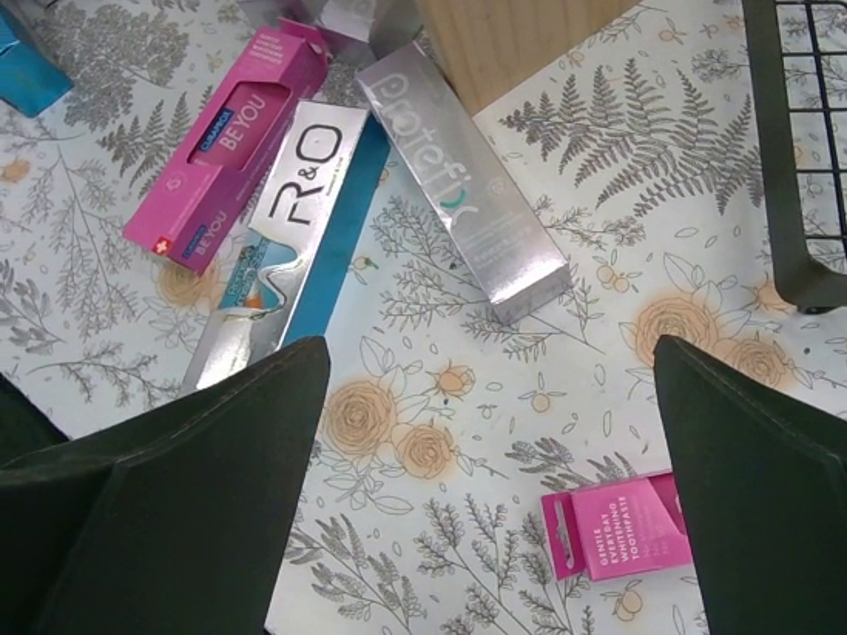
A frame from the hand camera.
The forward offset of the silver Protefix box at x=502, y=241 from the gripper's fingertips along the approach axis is 12 centimeters.
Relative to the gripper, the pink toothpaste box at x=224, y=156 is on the left.
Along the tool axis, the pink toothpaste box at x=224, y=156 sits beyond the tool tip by 21 centimeters.
